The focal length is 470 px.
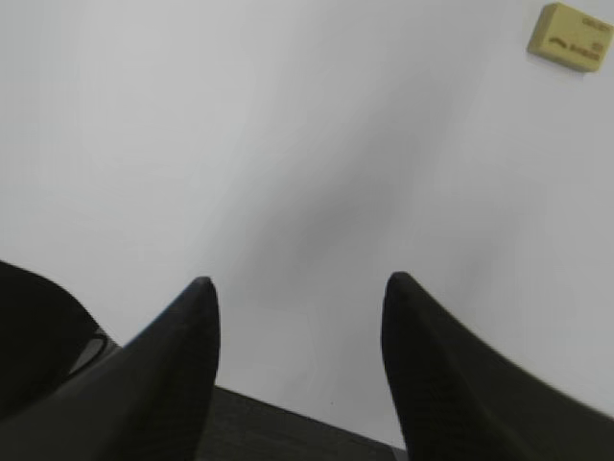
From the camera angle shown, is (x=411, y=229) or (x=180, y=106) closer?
(x=180, y=106)

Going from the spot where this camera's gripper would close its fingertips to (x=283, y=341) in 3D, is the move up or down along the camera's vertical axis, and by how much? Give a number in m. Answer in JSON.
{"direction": "down", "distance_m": 0.041}

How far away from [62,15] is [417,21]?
0.488ft

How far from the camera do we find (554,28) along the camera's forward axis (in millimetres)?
208

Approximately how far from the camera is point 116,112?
0.204 m

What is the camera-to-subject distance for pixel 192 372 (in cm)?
9.3

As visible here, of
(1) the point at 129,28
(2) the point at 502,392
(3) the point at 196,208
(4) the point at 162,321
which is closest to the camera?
(2) the point at 502,392

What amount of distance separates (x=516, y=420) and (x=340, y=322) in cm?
18.5

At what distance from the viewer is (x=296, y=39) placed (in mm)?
205

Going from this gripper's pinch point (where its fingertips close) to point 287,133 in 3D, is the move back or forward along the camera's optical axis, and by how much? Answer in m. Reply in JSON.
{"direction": "forward", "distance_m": 0.095}

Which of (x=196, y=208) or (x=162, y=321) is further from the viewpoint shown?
(x=196, y=208)

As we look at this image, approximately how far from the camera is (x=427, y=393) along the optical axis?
88 mm

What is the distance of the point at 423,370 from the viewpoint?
90mm

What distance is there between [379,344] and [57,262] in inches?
6.46

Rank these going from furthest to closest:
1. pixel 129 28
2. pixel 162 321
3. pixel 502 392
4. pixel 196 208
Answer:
pixel 196 208
pixel 129 28
pixel 162 321
pixel 502 392

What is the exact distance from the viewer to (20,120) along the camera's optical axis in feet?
0.656

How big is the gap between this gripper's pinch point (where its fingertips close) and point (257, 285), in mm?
116

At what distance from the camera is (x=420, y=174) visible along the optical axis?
0.229m

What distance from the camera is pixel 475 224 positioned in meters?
0.240

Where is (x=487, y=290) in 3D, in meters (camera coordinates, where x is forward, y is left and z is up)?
(0.251, -0.095, -0.041)

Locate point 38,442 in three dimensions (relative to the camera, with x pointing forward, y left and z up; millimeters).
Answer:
(58, 33, -28)

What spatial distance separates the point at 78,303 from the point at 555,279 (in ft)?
0.807

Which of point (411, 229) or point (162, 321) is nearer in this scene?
point (162, 321)

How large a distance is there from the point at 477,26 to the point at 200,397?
19.4 cm

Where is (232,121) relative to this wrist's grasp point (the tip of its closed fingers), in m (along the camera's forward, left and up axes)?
(0.090, 0.033, 0.066)

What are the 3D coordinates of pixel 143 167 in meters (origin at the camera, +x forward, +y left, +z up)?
(0.212, 0.074, 0.020)
